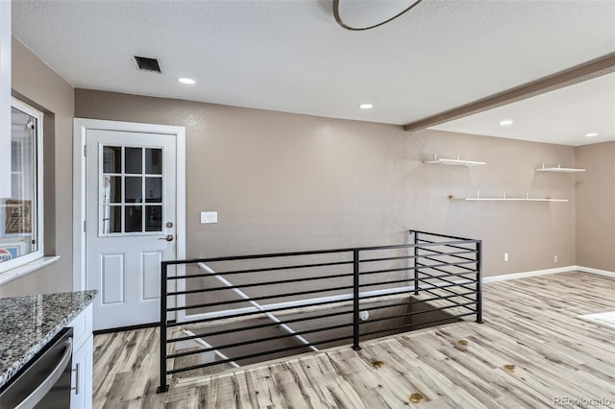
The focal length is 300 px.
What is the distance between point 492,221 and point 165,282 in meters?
4.97

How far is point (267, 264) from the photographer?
3529 millimetres

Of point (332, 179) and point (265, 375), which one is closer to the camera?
point (265, 375)

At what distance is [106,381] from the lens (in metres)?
2.20

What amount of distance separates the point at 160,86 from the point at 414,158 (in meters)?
3.38

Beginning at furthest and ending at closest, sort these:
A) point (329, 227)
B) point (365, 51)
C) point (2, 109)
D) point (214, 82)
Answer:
1. point (329, 227)
2. point (214, 82)
3. point (365, 51)
4. point (2, 109)

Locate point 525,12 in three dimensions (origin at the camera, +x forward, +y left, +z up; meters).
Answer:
(1.69, -1.24, 1.10)

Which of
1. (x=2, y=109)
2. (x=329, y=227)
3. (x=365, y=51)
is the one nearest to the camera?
(x=2, y=109)

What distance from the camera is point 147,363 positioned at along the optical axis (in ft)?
8.05

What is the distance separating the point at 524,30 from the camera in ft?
6.13

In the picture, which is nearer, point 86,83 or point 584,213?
point 86,83

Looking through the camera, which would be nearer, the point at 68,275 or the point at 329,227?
the point at 68,275

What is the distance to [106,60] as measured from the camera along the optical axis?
2289 millimetres

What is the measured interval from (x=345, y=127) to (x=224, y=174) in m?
1.71

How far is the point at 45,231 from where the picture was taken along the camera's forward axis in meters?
2.50

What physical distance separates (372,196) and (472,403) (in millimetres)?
2586

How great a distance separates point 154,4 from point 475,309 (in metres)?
4.12

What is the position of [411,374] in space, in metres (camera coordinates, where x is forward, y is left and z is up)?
(2.26, -0.79, -1.30)

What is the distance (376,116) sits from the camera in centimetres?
384

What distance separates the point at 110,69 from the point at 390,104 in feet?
8.87

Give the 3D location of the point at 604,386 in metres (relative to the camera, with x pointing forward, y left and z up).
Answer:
(2.12, -2.12, -1.30)

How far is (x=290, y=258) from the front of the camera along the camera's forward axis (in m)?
3.65

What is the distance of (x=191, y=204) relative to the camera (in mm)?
3215
